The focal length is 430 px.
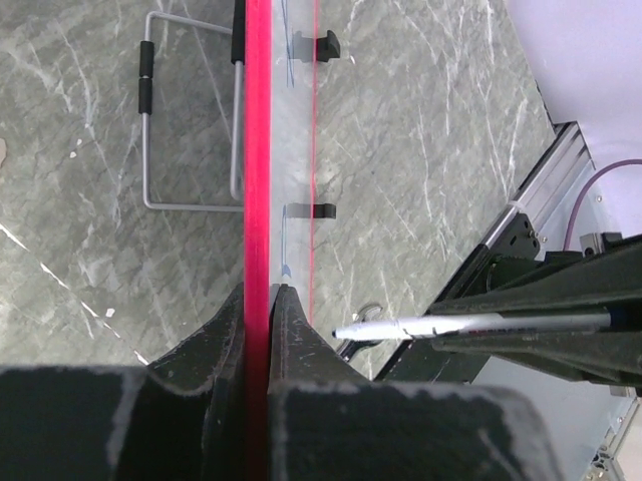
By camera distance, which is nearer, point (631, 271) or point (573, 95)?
point (631, 271)

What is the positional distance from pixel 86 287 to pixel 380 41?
372mm

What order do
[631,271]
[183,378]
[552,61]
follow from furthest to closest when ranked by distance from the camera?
[552,61], [631,271], [183,378]

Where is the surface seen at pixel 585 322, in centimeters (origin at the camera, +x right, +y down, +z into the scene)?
(10.8, 3.3, 18.5)

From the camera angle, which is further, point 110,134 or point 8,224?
point 110,134

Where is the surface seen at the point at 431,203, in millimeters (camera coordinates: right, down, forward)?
(128, -43, 518)

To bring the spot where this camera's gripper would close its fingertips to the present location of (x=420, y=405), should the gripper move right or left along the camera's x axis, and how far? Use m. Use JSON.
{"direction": "right", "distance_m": 0.026}

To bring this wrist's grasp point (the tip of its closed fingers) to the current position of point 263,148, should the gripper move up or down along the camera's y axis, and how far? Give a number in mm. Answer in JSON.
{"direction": "up", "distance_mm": 40}

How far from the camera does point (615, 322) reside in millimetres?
186

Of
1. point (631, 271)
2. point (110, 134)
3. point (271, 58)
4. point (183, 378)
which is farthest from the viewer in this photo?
point (110, 134)

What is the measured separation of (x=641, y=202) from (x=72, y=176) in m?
0.803

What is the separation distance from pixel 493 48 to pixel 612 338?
1.623ft

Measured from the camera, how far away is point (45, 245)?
0.966 ft

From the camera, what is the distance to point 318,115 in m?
0.421

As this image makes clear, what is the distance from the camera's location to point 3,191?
0.912ft

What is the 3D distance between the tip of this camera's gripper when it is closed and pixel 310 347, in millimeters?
59

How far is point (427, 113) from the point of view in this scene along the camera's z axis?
1.662 feet

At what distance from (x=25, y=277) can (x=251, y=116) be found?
0.275 meters

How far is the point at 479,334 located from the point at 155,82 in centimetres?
29.4

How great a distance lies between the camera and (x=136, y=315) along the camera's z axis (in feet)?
1.095

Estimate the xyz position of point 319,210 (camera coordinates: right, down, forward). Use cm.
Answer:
(-0.2, -2.8, 41.4)

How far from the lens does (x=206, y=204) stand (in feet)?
1.184

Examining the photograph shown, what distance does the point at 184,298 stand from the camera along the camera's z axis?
0.355 metres

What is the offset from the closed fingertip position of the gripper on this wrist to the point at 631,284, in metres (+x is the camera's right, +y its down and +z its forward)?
(0.136, -0.002, 0.025)

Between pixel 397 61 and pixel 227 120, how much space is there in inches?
8.46

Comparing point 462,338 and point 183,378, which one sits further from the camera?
point 462,338

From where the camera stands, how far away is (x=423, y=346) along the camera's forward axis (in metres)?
0.520
